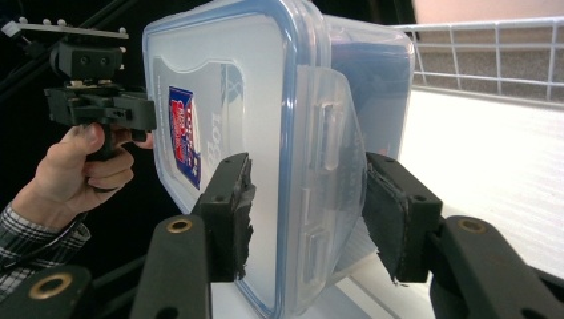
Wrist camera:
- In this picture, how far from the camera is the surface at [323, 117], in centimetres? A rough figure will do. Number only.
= 9
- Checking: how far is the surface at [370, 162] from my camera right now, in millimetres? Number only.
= 106
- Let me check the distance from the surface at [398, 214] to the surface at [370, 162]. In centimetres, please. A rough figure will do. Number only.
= 3
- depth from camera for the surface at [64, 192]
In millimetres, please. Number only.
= 287
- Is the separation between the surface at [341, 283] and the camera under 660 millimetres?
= Yes
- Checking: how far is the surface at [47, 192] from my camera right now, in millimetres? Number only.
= 282
